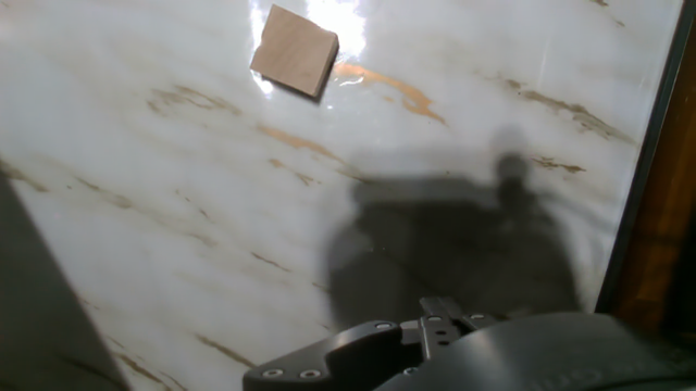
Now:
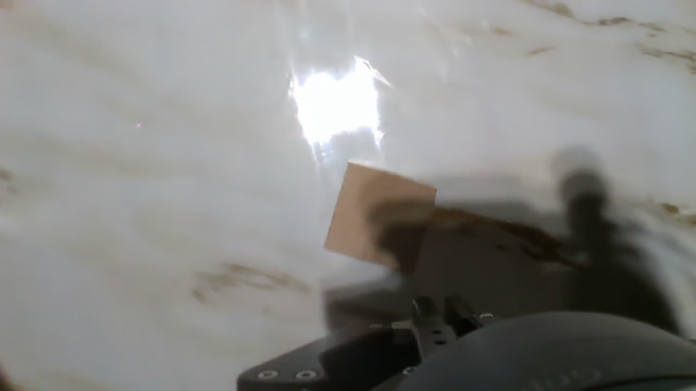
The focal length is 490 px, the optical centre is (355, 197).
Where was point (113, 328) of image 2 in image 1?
[82, 125]
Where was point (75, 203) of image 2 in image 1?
[58, 20]
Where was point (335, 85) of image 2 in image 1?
out of view
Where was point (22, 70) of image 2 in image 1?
out of view
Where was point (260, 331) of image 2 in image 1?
[199, 141]
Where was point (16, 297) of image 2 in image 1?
[5, 91]
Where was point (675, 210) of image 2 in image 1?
[517, 84]
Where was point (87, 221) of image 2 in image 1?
[67, 35]
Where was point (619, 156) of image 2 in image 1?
[482, 38]
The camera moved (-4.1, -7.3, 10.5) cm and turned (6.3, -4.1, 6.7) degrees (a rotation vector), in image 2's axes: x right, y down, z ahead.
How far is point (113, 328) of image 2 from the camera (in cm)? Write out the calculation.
In image 1: (82, 125)
Lens distortion: small
Without the rotation = (82, 125) rotated by (-6.3, 4.1, -6.7) degrees = (125, 210)
Parallax in y = 210 − 328 = -118 px
Pixels from centre = 210 − 197 = 13 px
Depth = (focal length × move down − pixels from centre × move ahead) ÷ parallax = (490 × (-7.3) − 13 × 10.5) ÷ (-118) = (-3577 − 136.5) ÷ (-118) = -3713.5 ÷ (-118) = 31.5 cm
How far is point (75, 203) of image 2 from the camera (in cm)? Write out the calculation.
In image 1: (58, 20)
Lens distortion: small
Without the rotation = (58, 20) rotated by (-6.3, 4.1, -6.7) degrees = (97, 115)
Parallax in y = 115 − 203 = -88 px
Pixels from centre = 115 − 197 = -82 px
Depth = (focal length × move down − pixels from centre × move ahead) ÷ parallax = (490 × (-7.3) − (-82) × 10.5) ÷ (-88) = (-3577 − (-861)) ÷ (-88) = -2716 ÷ (-88) = 30.9 cm
